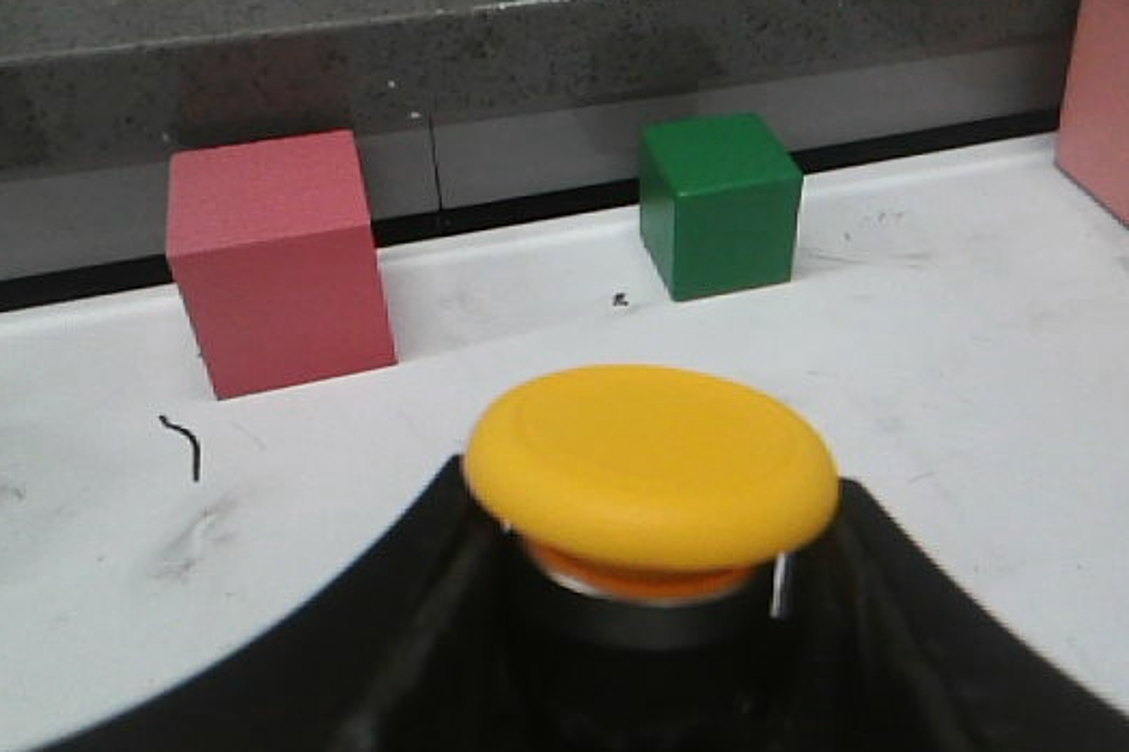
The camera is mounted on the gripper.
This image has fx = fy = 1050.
> Pulling the pink cube at (268, 231) to centre it in the picture: is the leading edge its right or left side?
right
> Suppose the robot wants the pink cube at (268, 231) to leave its view as fast as possible. Should it rotate the camera right or left?
right
